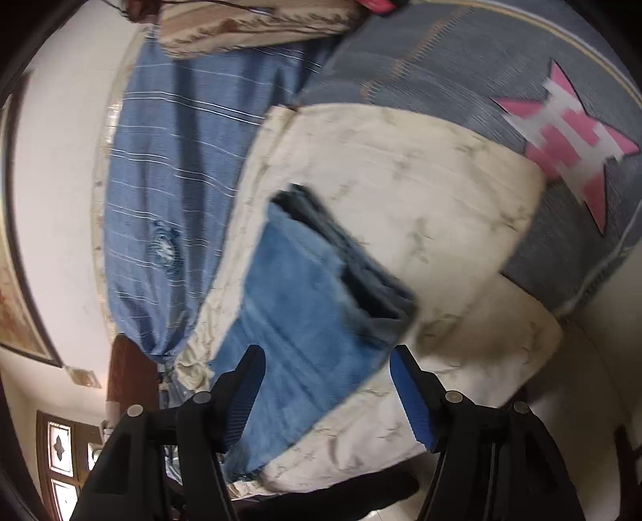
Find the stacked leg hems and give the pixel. (x=361, y=264)
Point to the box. I don't see the box anywhere in the frame.
